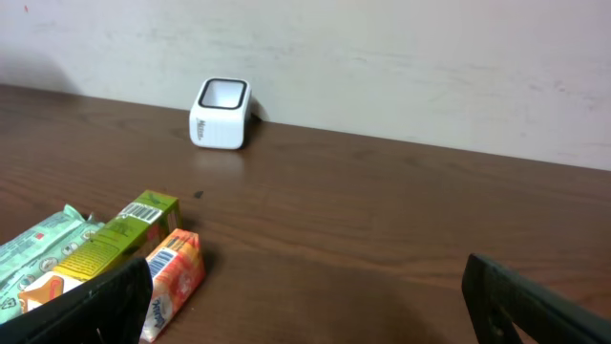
<question>Is the white scanner too wide to fit in the gripper, which opens to 9 inches?
1. Yes
2. No</question>
<answer>2</answer>
<question>Starting at the white scanner in the picture, would you move down or up to reach the green-and-white packet?
1. down
2. up</question>
<answer>1</answer>
<question>Toward the white scanner: must the green-and-white packet shift left or right in the frame?
1. left
2. right</question>
<answer>2</answer>
<question>Looking at the green-and-white packet, would the white scanner have to come closer to the camera or go farther from it to end up there?
1. closer
2. farther</question>
<answer>1</answer>
